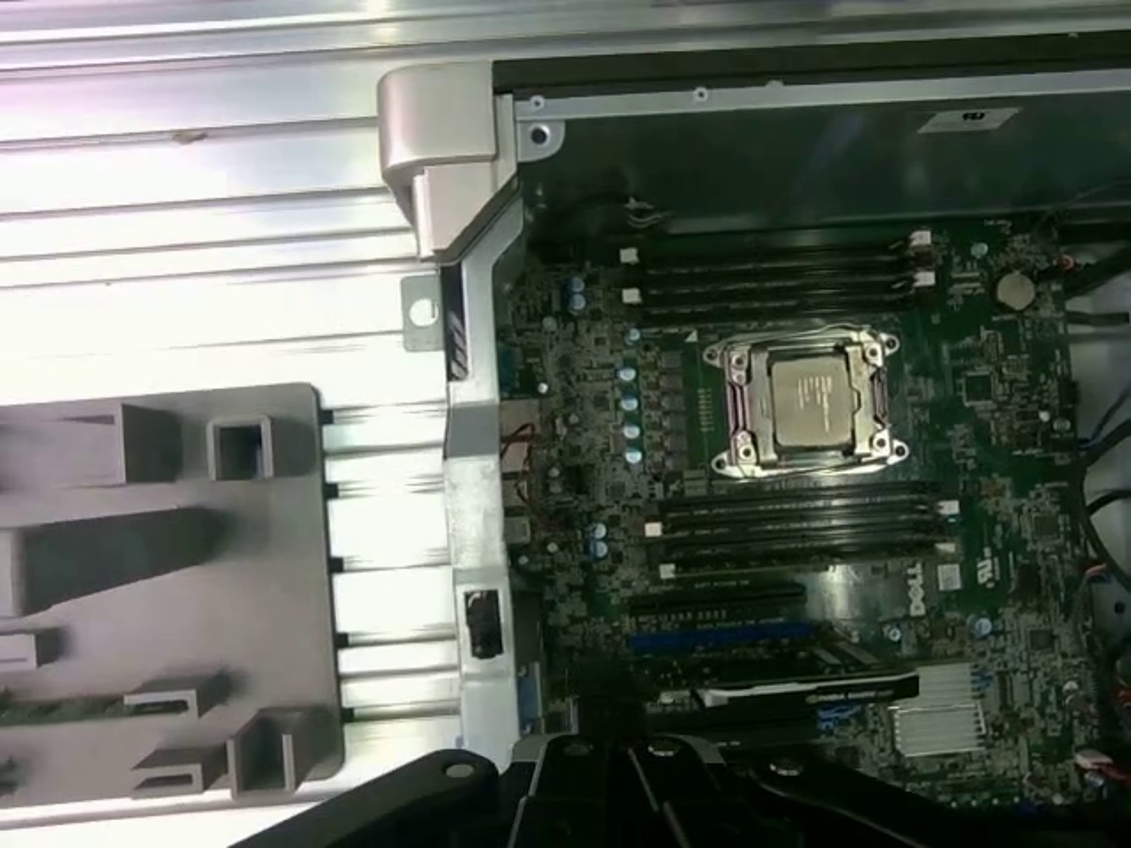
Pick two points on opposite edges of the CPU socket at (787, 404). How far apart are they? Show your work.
Actual size ≈ 8.2 cm
Edge pixels: (727, 409), (886, 396)
Apparent size = √((886 − 727)² + (409 − 396)²) = 160 px
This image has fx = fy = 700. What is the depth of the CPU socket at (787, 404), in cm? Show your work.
Depth = focal length × actual size ÷ apparent size = 700 × 8.2 ÷ 160 = 35.9 cm
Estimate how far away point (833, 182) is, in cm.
30.5
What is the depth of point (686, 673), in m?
0.303
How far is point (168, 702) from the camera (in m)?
0.339
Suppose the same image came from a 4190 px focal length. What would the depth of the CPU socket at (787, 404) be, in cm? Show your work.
Depth = focal length × actual size ÷ apparent size = 4190 × 8.2 ÷ 160 = 214.7 cm
